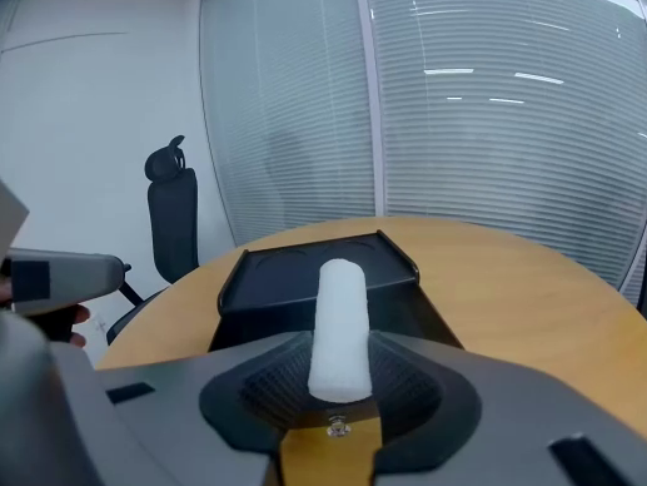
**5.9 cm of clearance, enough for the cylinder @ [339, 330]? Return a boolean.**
True

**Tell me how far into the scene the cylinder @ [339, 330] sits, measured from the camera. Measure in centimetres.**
10.5 cm

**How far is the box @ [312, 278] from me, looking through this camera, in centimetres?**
22.6 cm

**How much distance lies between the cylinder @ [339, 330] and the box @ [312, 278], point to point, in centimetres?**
12.7 cm

